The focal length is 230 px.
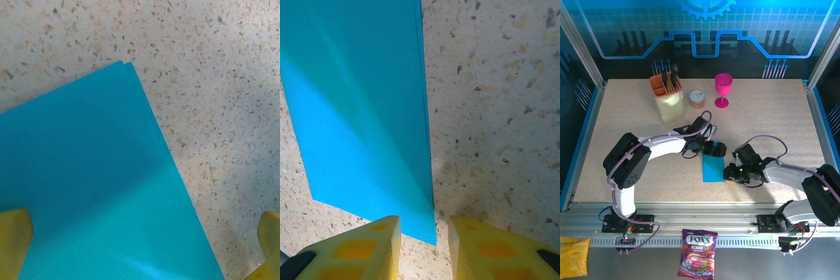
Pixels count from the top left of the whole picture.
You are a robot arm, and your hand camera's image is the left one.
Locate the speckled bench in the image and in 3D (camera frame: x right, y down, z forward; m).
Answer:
[234, 87], at (0.066, -0.037, 0.158)

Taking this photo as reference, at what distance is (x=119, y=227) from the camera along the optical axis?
0.126 meters

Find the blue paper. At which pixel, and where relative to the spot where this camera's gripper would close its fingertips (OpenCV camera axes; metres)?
(70, 192), offset (-0.036, -0.008, 0.020)

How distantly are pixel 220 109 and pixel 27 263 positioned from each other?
0.141m

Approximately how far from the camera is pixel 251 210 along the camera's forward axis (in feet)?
0.564

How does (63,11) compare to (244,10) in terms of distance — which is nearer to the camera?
(63,11)

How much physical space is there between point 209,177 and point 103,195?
73 mm

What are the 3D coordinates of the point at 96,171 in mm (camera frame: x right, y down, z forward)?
(-23, 17, 118)

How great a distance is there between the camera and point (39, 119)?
0.105m

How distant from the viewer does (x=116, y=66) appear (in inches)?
4.73

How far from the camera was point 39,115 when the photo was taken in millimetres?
105

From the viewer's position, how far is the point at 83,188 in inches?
4.56

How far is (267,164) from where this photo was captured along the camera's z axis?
6.97 inches

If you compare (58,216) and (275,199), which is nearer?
(58,216)

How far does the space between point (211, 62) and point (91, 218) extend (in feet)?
0.395

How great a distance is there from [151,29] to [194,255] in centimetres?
14.4

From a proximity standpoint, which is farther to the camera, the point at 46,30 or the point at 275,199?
the point at 275,199

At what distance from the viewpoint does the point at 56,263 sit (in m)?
0.112

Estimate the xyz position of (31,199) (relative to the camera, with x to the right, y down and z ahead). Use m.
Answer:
(-0.051, 0.028, 0.106)
